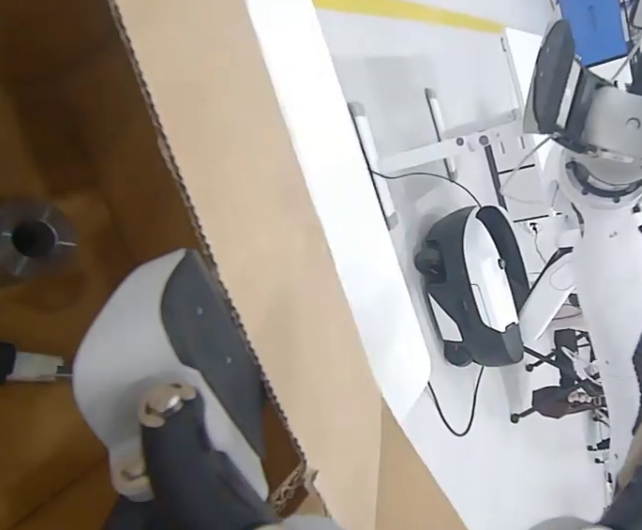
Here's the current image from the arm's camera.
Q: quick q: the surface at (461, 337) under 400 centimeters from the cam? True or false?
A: True
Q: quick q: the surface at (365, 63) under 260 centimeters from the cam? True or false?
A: True
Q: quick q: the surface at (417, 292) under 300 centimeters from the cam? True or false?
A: True
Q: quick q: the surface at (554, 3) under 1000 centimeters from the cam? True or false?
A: True
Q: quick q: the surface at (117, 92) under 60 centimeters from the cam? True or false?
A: True
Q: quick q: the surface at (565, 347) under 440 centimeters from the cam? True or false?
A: True
